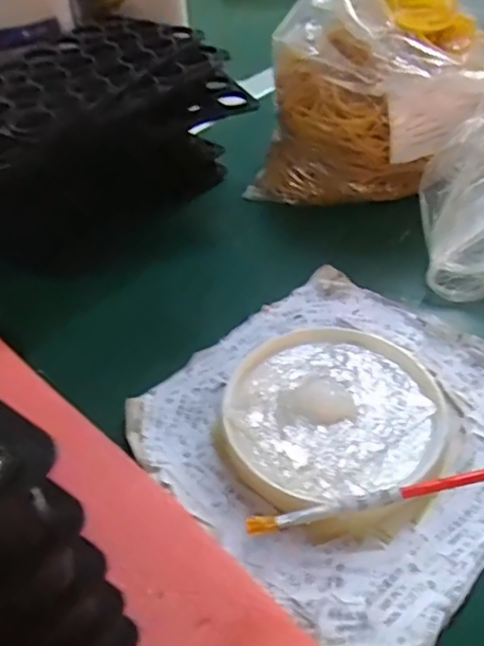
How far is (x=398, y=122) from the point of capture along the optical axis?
42.8 centimetres

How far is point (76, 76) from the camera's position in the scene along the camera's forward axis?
40.2 cm

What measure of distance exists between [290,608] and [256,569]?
0.077 feet

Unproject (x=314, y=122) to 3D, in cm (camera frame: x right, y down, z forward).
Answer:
(5.5, -15.1, 44.6)

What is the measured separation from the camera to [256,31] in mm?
994

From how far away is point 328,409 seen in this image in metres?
0.322

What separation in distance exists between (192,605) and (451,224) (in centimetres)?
30.7

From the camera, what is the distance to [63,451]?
1.013ft

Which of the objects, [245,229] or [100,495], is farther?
[245,229]

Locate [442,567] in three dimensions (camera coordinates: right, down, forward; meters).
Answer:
(0.094, 0.115, 0.270)

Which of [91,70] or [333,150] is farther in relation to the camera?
[333,150]

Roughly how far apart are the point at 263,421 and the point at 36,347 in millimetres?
191

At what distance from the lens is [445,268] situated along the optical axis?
40.9 cm

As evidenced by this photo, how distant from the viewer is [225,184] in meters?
0.530

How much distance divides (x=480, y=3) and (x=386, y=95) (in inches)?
5.95

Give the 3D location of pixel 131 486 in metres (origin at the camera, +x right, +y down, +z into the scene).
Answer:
(-0.056, 0.083, 0.296)

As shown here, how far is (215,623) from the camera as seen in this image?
0.250 metres

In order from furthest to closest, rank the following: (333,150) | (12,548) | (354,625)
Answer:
(333,150) > (354,625) > (12,548)

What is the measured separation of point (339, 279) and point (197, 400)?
13.8 centimetres

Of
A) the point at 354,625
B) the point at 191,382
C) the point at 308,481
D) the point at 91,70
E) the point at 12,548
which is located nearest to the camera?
the point at 12,548

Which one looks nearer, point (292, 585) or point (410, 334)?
point (292, 585)

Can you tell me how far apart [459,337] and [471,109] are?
0.192 metres

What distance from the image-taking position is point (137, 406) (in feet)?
1.093
